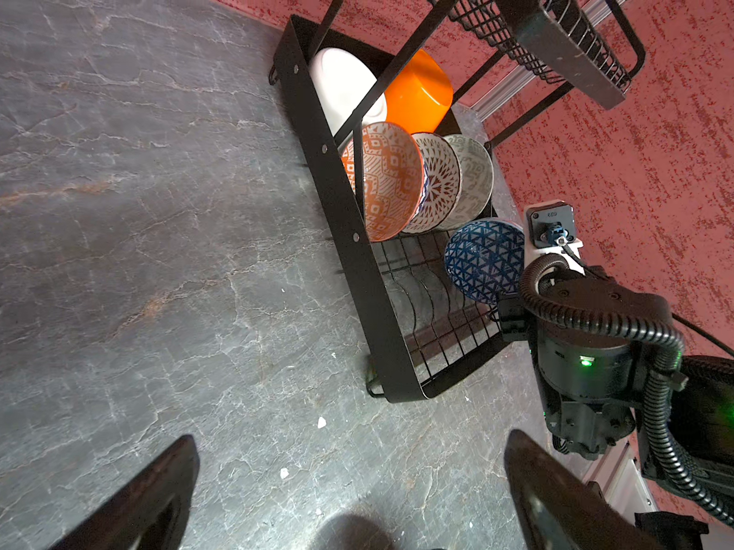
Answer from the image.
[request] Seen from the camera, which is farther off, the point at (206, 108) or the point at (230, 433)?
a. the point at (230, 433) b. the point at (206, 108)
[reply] b
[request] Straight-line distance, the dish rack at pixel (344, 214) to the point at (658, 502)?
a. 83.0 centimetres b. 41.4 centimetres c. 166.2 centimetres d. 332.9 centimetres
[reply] a
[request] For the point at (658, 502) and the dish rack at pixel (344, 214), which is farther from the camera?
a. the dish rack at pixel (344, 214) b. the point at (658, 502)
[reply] b
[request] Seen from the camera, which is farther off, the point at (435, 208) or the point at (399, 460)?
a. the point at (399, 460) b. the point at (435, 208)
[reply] b
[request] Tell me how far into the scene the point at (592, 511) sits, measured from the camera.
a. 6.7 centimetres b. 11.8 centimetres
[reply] a
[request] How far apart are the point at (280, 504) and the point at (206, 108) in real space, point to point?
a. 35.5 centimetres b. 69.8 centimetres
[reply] a
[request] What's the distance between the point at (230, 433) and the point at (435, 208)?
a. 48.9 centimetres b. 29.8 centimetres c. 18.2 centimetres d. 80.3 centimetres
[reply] b
